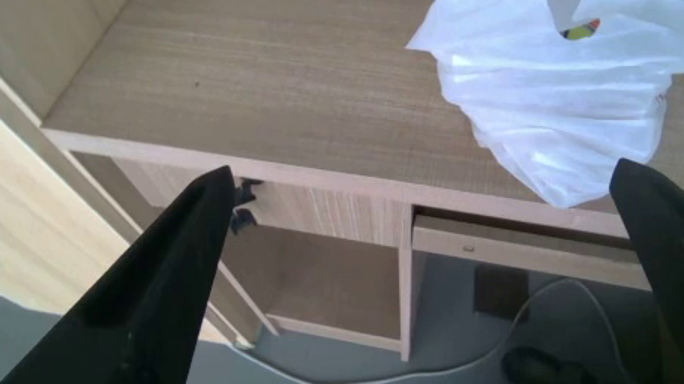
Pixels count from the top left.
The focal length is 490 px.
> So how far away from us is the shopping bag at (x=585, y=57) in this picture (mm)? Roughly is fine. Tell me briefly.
It's roughly 276 mm from the lens.
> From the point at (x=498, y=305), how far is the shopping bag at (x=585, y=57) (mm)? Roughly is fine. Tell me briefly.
roughly 772 mm
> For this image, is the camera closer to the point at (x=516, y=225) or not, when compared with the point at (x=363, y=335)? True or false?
true
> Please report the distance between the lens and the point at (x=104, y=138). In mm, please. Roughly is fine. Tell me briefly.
Maybe 403 mm.
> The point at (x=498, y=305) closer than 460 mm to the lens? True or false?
false
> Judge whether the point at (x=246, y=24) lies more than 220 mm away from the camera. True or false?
true
